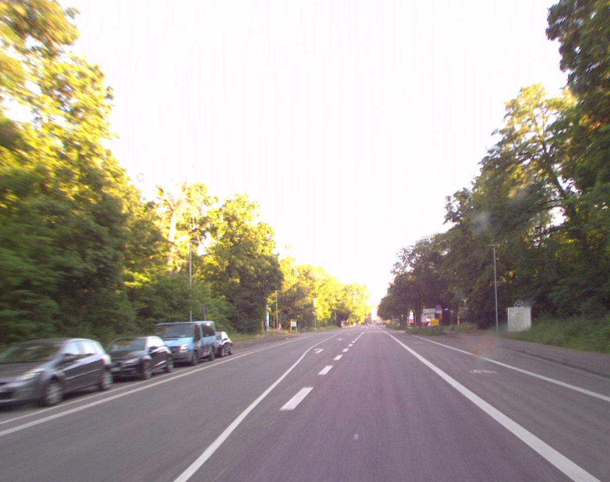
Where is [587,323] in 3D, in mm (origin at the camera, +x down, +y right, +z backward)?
(4793, 17070, -27112)

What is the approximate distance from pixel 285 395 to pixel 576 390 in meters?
6.34

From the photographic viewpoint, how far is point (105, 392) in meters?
12.7

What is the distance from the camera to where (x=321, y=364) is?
17420mm

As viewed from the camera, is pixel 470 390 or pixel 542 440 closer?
pixel 542 440

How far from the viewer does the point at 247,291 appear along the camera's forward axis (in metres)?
64.6

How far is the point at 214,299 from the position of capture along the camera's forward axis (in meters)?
53.7

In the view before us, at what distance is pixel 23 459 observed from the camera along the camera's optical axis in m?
5.99

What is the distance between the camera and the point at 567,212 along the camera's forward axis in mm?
33569

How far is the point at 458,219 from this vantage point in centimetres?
5679

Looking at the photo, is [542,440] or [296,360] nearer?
[542,440]

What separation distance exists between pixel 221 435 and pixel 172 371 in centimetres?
1235

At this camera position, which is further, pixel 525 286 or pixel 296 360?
pixel 525 286

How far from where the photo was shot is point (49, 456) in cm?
609

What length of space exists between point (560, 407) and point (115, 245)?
25988 mm

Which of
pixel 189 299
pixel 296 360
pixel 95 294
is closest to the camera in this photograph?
pixel 296 360

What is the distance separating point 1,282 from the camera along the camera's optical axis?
20656mm

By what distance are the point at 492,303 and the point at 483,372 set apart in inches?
1463

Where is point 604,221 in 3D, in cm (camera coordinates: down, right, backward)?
(-71, 1082, -1664)

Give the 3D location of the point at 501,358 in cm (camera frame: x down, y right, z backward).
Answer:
(470, 807, -1858)

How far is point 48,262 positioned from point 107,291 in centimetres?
503

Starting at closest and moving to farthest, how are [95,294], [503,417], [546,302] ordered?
[503,417], [95,294], [546,302]

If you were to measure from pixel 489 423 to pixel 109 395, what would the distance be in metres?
9.07
